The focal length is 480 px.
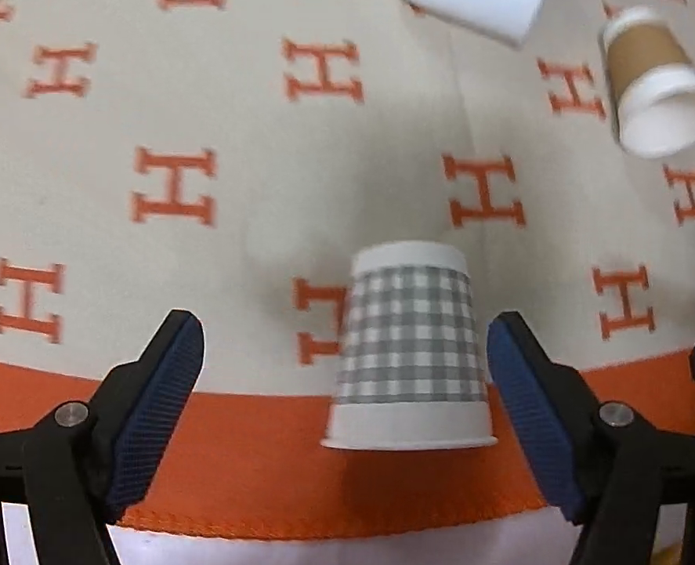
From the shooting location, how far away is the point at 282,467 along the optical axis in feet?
0.798

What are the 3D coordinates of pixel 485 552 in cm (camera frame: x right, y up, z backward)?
(8.0, -16.6, -24.8)

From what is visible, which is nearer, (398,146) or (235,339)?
(235,339)

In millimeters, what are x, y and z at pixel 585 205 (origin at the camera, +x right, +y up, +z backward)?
(162, 46, -295)

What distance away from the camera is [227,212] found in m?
0.265

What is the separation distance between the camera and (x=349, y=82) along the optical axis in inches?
11.39

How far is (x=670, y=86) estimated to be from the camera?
0.781 ft

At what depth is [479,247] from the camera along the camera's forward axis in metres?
0.279

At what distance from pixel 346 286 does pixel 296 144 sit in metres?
0.090

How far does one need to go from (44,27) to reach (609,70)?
433mm

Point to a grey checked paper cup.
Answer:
(409, 352)

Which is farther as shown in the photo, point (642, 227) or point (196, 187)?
point (642, 227)

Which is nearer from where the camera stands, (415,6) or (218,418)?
(218,418)

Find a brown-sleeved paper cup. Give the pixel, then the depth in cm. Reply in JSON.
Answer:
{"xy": [653, 85], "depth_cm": 24.4}

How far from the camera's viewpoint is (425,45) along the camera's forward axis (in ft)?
0.990

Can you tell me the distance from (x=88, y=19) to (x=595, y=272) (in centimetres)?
40.3

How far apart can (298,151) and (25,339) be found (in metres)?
0.202

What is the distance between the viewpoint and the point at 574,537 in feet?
0.838

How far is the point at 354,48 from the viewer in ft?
0.966
